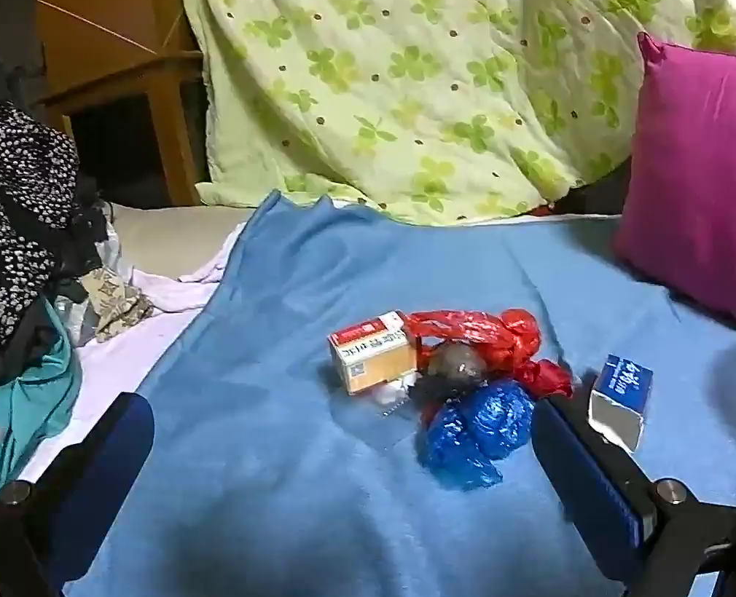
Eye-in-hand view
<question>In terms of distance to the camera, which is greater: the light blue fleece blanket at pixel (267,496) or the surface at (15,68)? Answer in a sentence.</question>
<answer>Between the light blue fleece blanket at pixel (267,496) and the surface at (15,68), the greater distance from the camera belongs to the surface at (15,68).</answer>
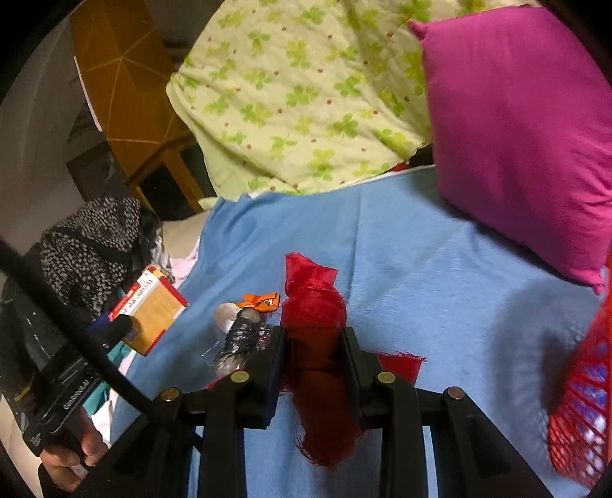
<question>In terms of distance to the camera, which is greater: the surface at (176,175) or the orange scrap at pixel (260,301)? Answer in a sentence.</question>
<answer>Between the surface at (176,175) and the orange scrap at pixel (260,301), the greater distance from the camera belongs to the surface at (176,175).</answer>
